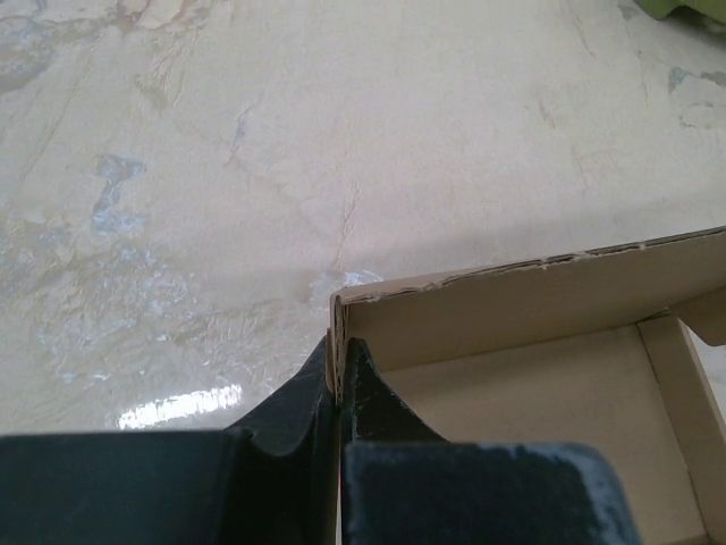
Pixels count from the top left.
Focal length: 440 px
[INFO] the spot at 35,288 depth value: 0.258 m
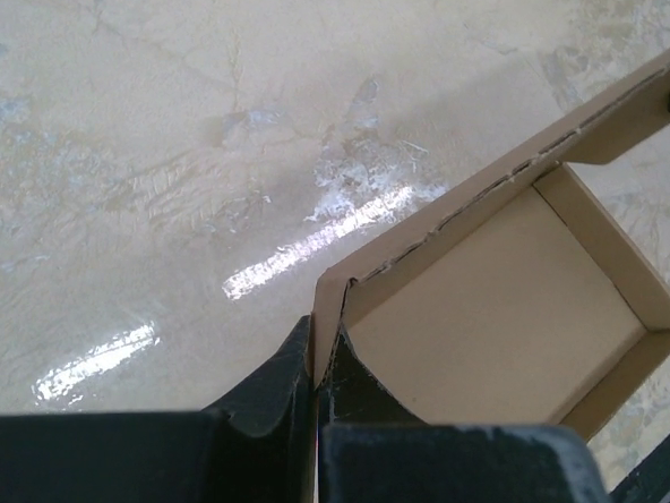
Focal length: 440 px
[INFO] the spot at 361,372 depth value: 0.096 m
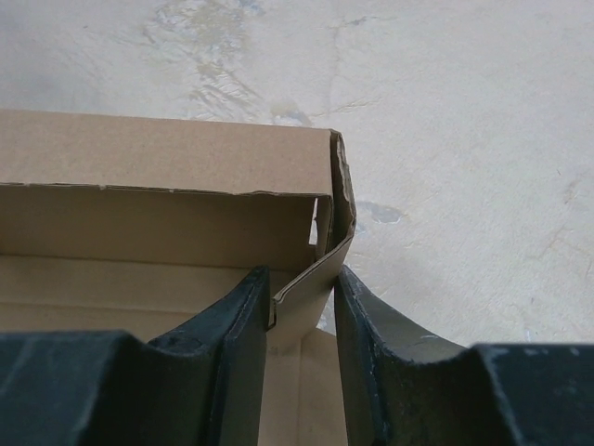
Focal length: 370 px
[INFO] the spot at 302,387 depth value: 0.200 m
